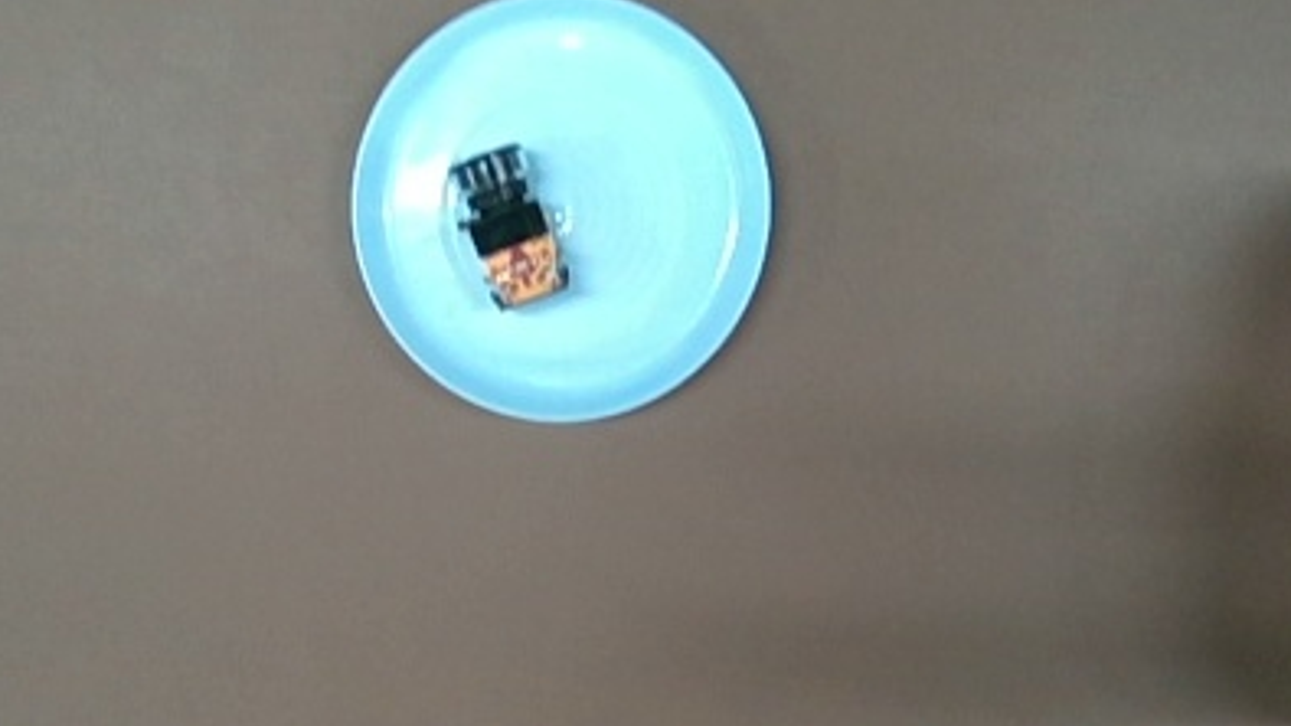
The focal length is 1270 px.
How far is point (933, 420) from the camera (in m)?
0.589
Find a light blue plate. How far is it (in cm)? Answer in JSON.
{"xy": [629, 119], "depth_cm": 56.2}
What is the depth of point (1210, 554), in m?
0.594
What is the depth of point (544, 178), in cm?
57.0
